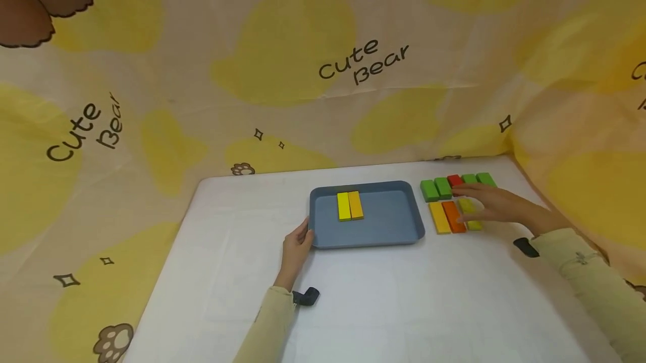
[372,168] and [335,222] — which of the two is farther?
[372,168]

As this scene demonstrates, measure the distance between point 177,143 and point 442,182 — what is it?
711 mm

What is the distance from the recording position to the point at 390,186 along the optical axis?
66.2cm

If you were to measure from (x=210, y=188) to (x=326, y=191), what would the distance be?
383mm

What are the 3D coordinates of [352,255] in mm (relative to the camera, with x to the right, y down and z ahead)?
(63, 198, 571)

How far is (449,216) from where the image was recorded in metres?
0.59

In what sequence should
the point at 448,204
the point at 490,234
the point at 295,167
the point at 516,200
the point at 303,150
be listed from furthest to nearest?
the point at 295,167 → the point at 303,150 → the point at 448,204 → the point at 490,234 → the point at 516,200

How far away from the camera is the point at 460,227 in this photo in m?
0.57

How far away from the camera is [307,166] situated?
2.481 ft

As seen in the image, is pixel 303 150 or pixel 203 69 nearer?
pixel 203 69

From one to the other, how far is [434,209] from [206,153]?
650 mm

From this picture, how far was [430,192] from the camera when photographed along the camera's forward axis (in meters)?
0.62

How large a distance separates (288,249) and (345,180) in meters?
0.28

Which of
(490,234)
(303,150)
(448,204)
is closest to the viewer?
(490,234)

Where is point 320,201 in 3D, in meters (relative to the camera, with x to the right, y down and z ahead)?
(-0.018, 0.065, 0.666)

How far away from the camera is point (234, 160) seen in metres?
0.73

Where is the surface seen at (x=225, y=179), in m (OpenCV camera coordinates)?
(-0.330, -0.004, 0.775)

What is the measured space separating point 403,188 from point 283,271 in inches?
15.06

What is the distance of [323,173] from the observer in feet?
2.46

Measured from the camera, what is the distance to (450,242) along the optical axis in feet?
1.84

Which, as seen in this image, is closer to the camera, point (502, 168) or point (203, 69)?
point (203, 69)

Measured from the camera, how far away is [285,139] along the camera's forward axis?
0.66 m

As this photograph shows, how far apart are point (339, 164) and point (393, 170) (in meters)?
0.16
